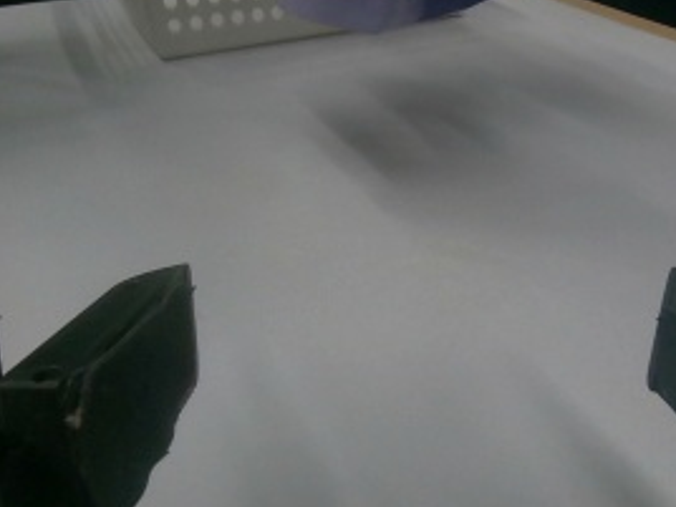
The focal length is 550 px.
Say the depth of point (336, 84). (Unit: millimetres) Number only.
365
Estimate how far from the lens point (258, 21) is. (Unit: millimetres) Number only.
403
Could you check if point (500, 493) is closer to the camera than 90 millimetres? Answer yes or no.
No.
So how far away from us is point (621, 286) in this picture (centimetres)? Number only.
21.4
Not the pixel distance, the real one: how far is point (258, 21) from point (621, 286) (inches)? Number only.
12.3
